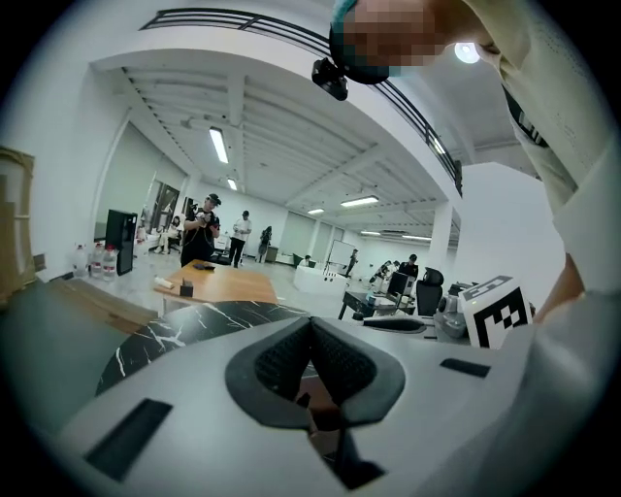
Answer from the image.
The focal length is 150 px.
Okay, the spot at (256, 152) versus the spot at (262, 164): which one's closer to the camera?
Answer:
the spot at (256, 152)
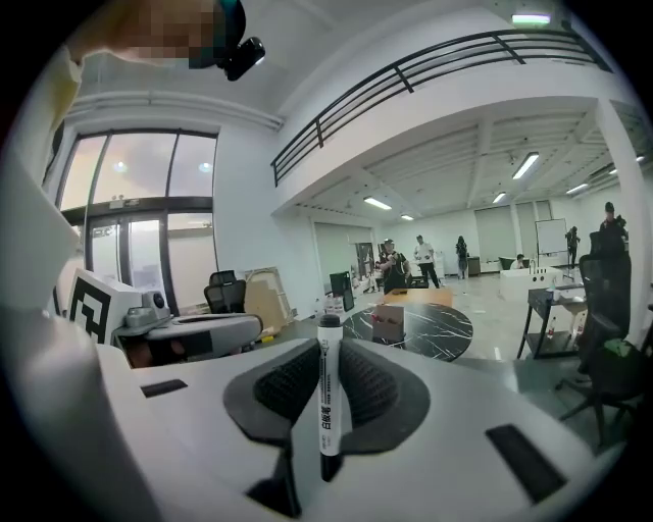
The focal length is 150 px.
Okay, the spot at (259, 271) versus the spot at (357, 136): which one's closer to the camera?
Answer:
the spot at (357, 136)
